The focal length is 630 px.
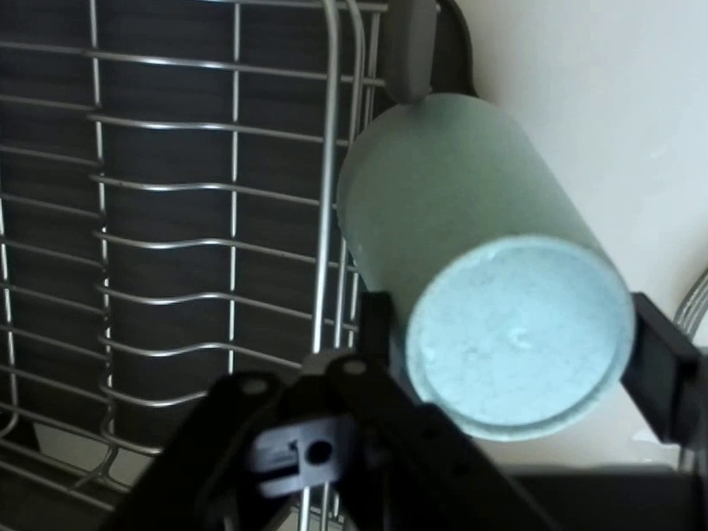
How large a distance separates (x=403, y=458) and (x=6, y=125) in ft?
1.283

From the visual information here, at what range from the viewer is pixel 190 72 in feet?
1.074

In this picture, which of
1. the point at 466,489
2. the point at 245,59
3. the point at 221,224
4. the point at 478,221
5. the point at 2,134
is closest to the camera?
the point at 466,489

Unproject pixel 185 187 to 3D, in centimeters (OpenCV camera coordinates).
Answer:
(-9.3, -4.3, 35.2)

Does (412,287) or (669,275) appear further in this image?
(669,275)

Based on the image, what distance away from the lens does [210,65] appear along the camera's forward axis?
31.8cm

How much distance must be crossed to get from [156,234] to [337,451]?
11.33 inches

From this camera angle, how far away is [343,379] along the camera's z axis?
120 mm

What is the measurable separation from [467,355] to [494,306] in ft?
0.046

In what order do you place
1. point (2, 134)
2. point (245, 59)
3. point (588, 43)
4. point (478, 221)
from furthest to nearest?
point (2, 134) → point (245, 59) → point (588, 43) → point (478, 221)

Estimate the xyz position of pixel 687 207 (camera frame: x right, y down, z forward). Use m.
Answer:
(0.156, -0.027, 0.285)

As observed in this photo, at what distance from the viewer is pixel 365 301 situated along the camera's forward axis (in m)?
0.154

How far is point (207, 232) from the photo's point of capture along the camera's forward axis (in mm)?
365

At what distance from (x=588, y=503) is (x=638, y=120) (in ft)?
0.792

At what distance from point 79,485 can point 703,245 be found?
39.4 cm

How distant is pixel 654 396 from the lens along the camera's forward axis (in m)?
0.136

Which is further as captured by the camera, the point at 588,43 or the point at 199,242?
the point at 199,242

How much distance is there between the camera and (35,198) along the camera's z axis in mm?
404

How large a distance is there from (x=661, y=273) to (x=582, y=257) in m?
0.184

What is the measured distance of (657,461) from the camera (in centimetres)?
32.3

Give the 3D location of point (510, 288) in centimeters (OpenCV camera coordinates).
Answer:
(3.7, 0.6, 14.6)

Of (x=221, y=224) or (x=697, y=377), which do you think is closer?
(x=697, y=377)

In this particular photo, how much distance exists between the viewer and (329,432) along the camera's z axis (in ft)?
0.384
